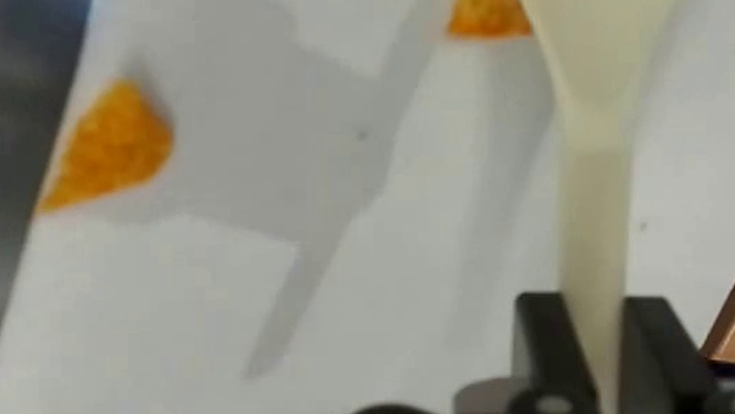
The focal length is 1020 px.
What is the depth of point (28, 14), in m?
0.130
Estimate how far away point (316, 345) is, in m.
0.192
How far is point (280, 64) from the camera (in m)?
0.158
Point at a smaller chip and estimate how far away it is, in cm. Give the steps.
Location: (120, 145)
Endpoints: (59, 208), (152, 108)
Apparent size = sqrt((152 - 59)^2 + (208 - 108)^2) = 137 px
Physical size: about 1.9 cm
Depth = focal length * physical size / apparent size = 1020 * 1.9 / 137 = 14.1 cm
